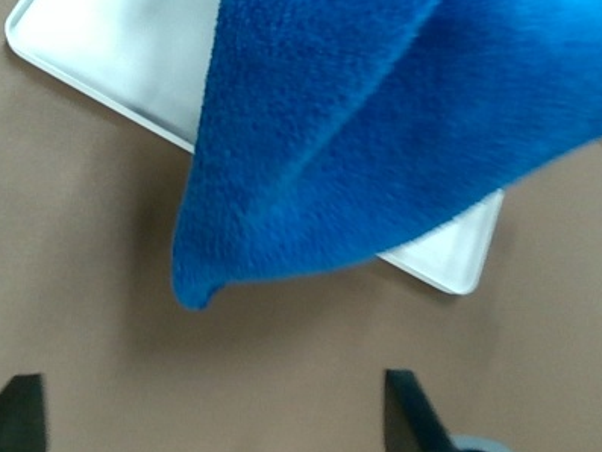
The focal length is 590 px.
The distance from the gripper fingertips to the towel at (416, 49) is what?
105 mm from the fingertips.

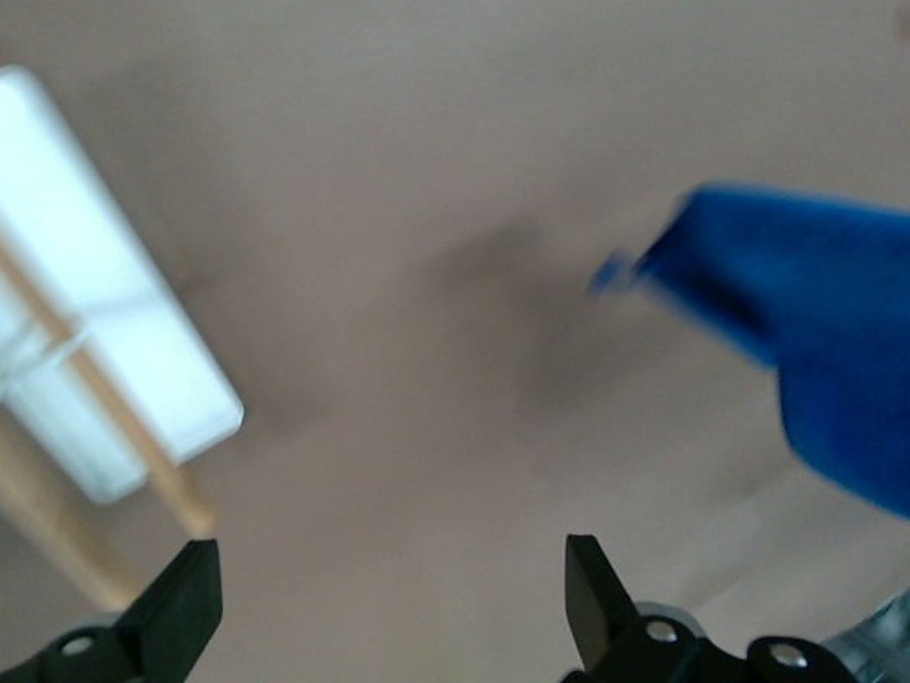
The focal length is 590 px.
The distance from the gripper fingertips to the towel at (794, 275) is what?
237 mm from the fingertips.

